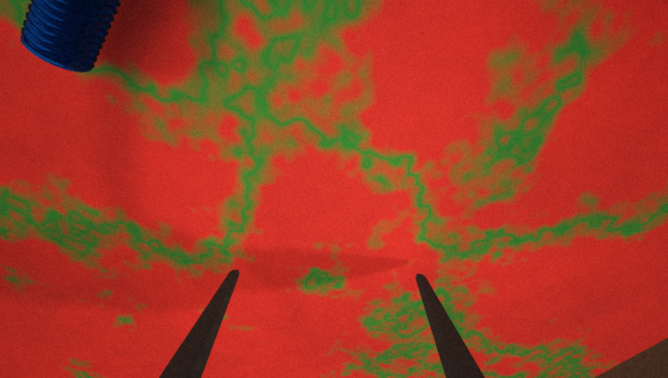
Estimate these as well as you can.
Estimate the real-world distance between the spot at pixel (443, 51) and the spot at pixel (525, 286). [centimeters]
15.1 centimeters.
what is distance of the spot at pixel (119, 61) to the camera
[centimeters]
8.9 centimeters.
Work out how far the spot at pixel (517, 112) is from the camera's viewpoint. [centimeters]
10.0 centimeters.
Camera-to-spot at pixel (141, 303) range, in centimeters?
15.9 centimeters.
Estimate the camera's range to the spot at pixel (380, 116). [centimeters]
10.0 centimeters.
Distance of the spot at pixel (525, 286) from the lens, in centimeters?
15.4 centimeters.
